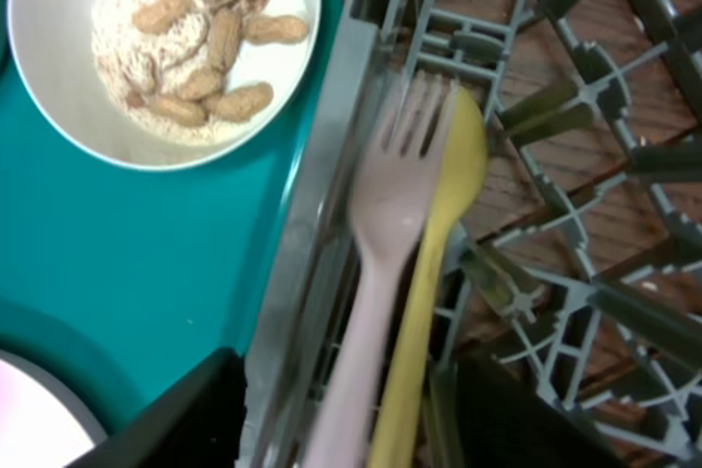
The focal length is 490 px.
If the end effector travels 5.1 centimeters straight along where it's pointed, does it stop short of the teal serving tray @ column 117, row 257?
yes
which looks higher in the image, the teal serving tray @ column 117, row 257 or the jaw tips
the teal serving tray @ column 117, row 257
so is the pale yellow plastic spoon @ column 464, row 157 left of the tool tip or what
no
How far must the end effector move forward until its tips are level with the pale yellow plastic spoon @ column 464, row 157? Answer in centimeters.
roughly 9.5 centimeters
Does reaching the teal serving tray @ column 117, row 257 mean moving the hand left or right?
left
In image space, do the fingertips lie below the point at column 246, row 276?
yes
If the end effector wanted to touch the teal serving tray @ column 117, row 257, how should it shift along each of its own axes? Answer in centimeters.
11.0 centimeters left, 4.8 centimeters down, 12.2 centimeters forward
